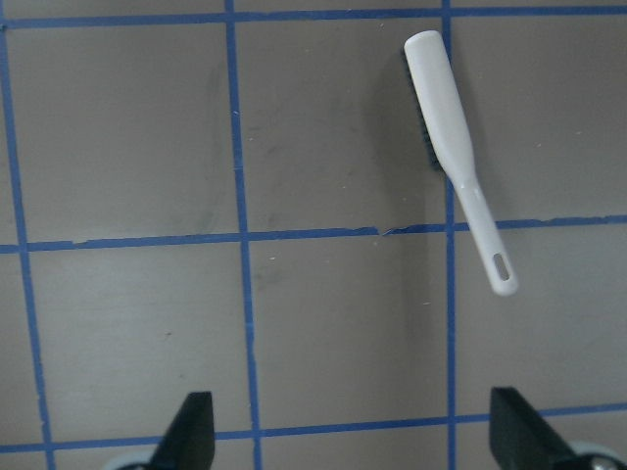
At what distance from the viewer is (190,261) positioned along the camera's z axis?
0.516 m

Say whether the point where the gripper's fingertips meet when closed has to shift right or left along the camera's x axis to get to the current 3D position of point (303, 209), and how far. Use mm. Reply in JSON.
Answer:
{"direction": "left", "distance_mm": 29}

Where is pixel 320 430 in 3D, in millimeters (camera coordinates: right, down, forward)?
(2, 241, 549)

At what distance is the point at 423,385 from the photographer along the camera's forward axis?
550 mm

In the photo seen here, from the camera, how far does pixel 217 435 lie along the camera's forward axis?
543mm

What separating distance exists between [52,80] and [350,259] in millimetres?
380

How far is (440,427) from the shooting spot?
0.558 m

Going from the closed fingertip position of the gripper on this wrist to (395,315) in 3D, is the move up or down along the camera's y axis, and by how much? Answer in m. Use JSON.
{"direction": "down", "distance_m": 0.040}

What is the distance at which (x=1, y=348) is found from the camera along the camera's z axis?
1.694 feet

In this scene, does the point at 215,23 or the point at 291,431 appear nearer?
the point at 215,23

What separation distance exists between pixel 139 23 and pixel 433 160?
354mm

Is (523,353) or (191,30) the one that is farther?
(523,353)

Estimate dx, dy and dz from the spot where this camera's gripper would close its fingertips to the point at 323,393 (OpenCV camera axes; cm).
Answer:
(-0.6, 13.4, 38.4)

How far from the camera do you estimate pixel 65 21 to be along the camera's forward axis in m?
0.480

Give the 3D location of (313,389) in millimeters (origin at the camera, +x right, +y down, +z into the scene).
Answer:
(-8, 189, 543)

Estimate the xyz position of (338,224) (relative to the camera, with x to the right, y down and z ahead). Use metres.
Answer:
(0.022, -0.008, 0.522)

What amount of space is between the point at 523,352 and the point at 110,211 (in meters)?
0.514

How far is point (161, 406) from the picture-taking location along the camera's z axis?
0.534 meters

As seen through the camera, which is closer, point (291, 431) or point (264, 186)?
point (264, 186)

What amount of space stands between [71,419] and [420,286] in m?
0.441

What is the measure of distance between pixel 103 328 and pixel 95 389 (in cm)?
7.5

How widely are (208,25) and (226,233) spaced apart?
0.226 metres

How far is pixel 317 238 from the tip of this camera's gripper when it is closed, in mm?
367

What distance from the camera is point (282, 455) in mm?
550

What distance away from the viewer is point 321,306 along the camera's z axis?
20.96 inches
